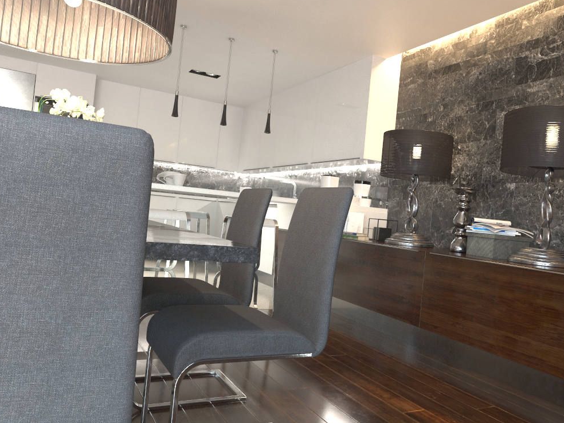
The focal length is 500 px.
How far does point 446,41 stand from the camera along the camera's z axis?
4441mm

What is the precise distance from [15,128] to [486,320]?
2.77 meters

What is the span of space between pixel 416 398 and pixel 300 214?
1.21m

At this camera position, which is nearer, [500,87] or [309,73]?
[500,87]

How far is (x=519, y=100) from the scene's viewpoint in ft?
12.0

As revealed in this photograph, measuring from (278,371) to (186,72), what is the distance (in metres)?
4.66

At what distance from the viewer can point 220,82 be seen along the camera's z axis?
672 cm

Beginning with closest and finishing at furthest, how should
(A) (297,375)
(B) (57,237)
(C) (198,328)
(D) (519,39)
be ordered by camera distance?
1. (B) (57,237)
2. (C) (198,328)
3. (A) (297,375)
4. (D) (519,39)

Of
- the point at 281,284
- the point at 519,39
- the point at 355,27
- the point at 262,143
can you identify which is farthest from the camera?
the point at 262,143

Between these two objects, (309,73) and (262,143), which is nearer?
(309,73)

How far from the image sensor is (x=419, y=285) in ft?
11.4

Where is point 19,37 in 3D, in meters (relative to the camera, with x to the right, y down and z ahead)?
(-0.98, -0.66, 2.00)

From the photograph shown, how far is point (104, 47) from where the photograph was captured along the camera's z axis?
78.9 inches

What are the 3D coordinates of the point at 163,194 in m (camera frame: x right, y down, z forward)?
(-1.70, -0.25, 7.53)

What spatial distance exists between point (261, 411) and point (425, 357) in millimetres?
1476

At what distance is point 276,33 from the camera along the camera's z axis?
466 cm

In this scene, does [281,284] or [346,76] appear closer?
[281,284]

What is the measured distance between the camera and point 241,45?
512cm

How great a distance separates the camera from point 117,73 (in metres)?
6.88

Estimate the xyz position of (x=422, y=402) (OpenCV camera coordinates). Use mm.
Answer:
(684, 930, 2410)

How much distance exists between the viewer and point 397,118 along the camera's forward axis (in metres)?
5.02

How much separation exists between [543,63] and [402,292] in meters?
1.95

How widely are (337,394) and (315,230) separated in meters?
1.06
